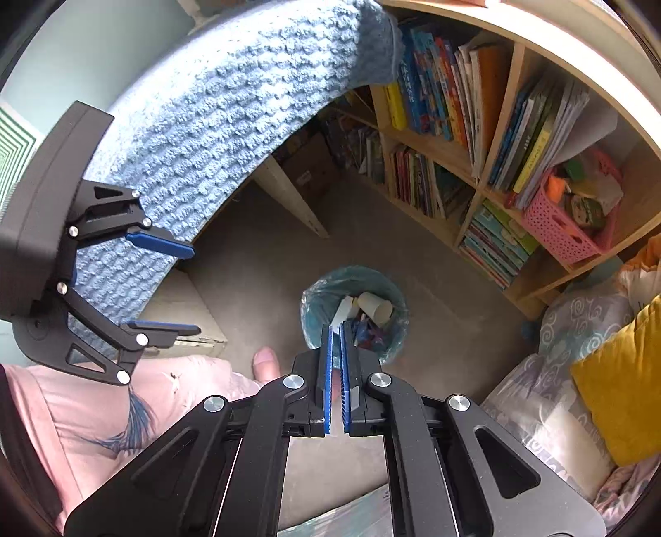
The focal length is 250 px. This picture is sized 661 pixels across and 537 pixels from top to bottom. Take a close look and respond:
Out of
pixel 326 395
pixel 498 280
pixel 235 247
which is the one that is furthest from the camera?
pixel 235 247

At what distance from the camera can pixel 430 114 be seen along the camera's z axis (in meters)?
0.471

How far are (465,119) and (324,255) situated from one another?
664 mm

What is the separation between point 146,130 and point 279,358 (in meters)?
0.817

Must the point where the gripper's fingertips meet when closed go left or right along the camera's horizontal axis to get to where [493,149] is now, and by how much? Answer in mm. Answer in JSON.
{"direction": "right", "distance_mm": 282}

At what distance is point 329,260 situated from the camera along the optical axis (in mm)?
917

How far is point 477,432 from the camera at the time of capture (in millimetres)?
53

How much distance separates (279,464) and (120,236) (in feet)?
0.605

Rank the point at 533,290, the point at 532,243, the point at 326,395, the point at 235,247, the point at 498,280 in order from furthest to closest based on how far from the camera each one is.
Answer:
the point at 235,247, the point at 498,280, the point at 533,290, the point at 532,243, the point at 326,395

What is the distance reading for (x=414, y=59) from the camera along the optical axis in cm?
36.2

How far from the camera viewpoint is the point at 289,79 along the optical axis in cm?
27.6

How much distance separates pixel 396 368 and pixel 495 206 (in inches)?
22.48

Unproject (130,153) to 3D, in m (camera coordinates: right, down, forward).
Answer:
(-0.232, -0.132, 0.196)

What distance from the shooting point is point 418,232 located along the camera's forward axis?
0.867 metres

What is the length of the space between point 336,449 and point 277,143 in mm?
900

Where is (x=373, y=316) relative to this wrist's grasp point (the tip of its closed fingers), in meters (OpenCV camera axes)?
(0.108, 0.094, 0.552)

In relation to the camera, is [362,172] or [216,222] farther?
[216,222]

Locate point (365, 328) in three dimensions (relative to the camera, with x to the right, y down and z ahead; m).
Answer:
(0.093, 0.174, 0.721)

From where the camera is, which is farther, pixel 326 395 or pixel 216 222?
pixel 216 222

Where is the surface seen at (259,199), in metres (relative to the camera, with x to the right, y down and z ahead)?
(-0.330, -0.307, 1.070)

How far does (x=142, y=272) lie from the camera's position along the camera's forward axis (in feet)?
1.030

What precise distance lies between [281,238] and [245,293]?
26.1 cm

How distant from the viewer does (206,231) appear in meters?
1.098

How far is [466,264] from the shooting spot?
0.793 meters

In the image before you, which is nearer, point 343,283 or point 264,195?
point 343,283

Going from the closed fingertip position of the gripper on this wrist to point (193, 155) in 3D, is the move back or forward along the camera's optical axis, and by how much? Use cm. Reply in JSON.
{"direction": "forward", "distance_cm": 13.5}

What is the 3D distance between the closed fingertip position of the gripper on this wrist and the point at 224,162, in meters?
0.302
